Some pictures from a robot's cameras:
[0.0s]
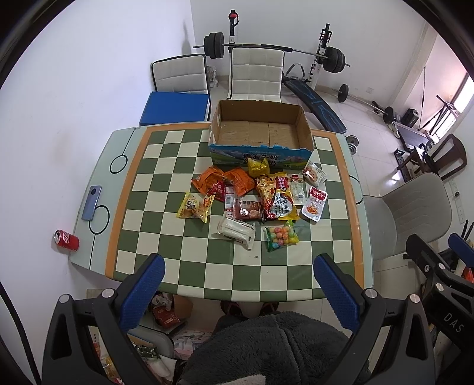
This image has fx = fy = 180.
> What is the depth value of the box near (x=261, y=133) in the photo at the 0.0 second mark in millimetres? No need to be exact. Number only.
675
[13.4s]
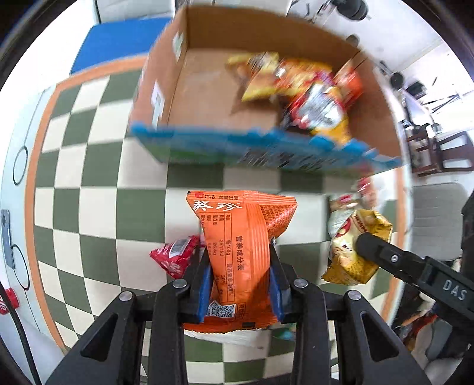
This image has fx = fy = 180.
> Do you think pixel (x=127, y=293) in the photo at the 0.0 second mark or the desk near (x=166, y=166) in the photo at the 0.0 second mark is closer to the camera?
pixel (x=127, y=293) in the photo at the 0.0 second mark
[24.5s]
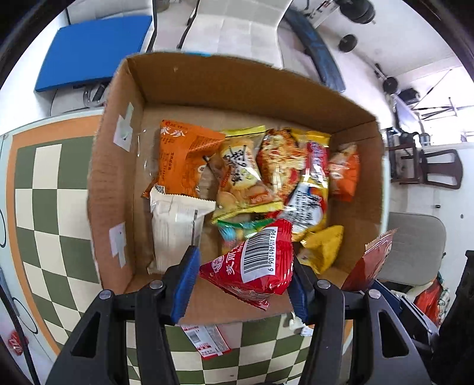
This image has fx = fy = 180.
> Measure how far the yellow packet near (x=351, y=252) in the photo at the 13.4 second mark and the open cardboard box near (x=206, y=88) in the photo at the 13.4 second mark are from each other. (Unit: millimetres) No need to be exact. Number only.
304
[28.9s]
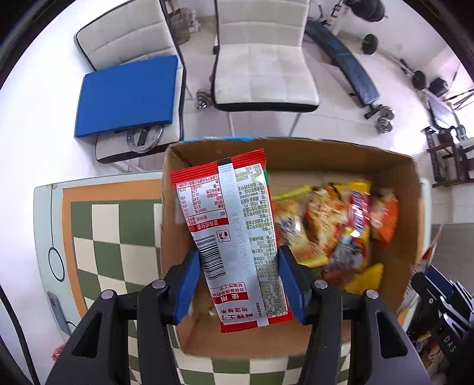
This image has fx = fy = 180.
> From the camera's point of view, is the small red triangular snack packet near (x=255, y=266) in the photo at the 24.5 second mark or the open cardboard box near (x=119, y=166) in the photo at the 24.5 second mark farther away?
open cardboard box
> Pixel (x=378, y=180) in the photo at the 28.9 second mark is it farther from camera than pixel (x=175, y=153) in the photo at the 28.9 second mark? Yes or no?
Yes.
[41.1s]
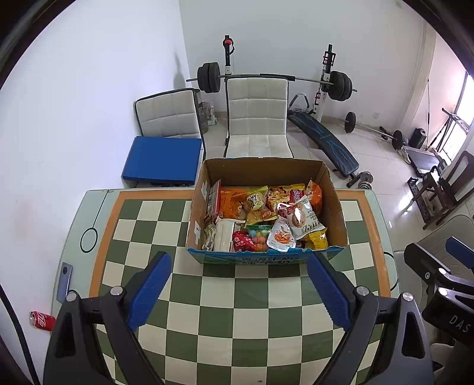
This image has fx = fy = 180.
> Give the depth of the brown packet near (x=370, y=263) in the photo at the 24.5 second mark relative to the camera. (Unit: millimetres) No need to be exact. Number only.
98
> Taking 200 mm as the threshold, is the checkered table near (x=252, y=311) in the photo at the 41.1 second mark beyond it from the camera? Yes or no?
Yes.
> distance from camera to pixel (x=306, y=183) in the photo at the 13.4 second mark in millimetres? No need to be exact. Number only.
266
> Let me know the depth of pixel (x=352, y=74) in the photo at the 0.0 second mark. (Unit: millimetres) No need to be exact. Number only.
1593
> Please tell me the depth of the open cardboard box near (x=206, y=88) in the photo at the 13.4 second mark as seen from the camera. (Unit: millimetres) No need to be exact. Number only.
244
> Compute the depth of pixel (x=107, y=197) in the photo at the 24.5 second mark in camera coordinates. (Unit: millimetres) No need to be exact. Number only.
139
